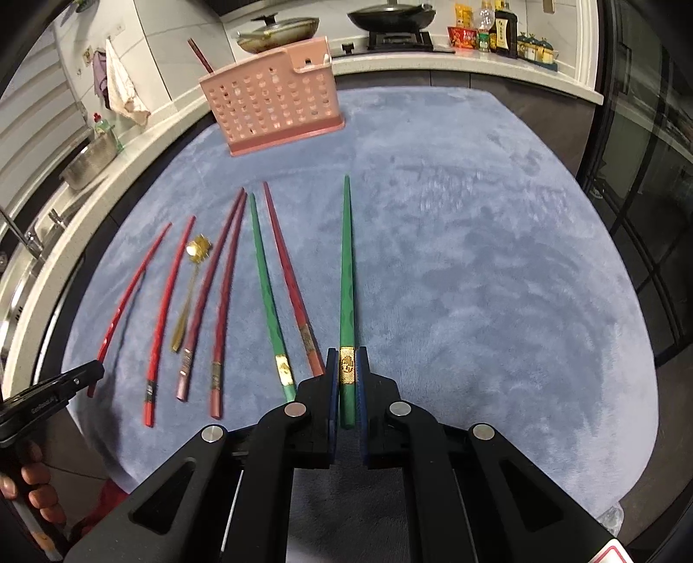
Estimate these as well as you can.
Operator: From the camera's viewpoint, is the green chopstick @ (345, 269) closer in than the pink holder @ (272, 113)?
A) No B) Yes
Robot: B) Yes
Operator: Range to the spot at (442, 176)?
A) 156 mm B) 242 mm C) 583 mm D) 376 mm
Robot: B) 242 mm
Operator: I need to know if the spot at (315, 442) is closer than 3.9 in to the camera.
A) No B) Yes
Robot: B) Yes
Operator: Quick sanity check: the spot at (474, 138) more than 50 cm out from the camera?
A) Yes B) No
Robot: B) No
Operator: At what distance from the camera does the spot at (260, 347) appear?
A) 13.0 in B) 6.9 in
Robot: B) 6.9 in
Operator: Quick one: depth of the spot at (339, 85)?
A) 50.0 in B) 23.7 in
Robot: B) 23.7 in
